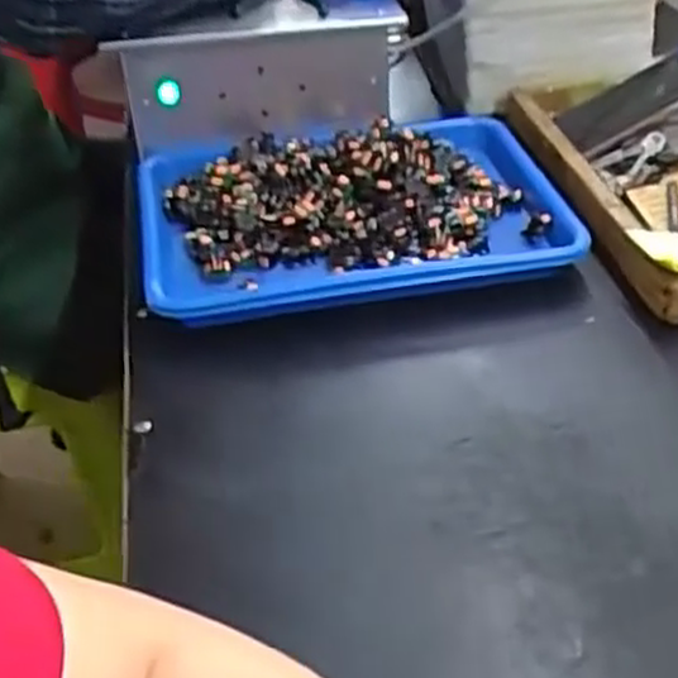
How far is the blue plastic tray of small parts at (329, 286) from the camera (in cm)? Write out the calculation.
Edge pixels: (141, 272), (576, 213)
Actual size ≈ 35.9 cm
Apparent size = √((576 − 141)² + (272 − 213)²) = 439 px
Focal length ≈ 950 px
Depth = focal length × actual size / apparent size = 950 × 35.9 / 439 = 77.7 cm
